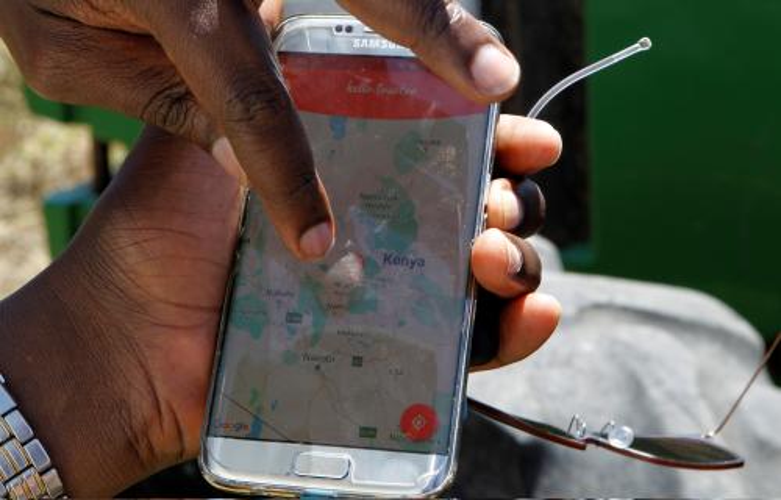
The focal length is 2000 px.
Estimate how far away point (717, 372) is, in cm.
82.3
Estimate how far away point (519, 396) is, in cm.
75.9
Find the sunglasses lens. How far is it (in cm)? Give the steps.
Position in the image: (680, 452)
Opposite edges: (595, 442), (742, 460)
Apparent size = sqrt((742 - 595)^2 + (460 - 442)^2) = 148 px
Physical size: about 4.7 cm
Depth = focal length * physical size / apparent size = 2000 * 4.7 / 148 = 63.5 cm
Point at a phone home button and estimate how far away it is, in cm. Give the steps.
Position in the image: (322, 466)
Opposite edges: (294, 464), (349, 467)
Apparent size = sqrt((349 - 294)^2 + (467 - 464)^2) = 55 px
Physical size: about 1.7 cm
Depth = focal length * physical size / apparent size = 2000 * 1.7 / 55 = 61.8 cm
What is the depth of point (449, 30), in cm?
51.1
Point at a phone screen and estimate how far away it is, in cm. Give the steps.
Position in the image: (375, 272)
Opposite edges: (319, 444), (413, 60)
Apparent size = sqrt((413 - 319)^2 + (444 - 60)^2) = 395 px
Physical size: about 12.3 cm
Depth = focal length * physical size / apparent size = 2000 * 12.3 / 395 = 62.3 cm
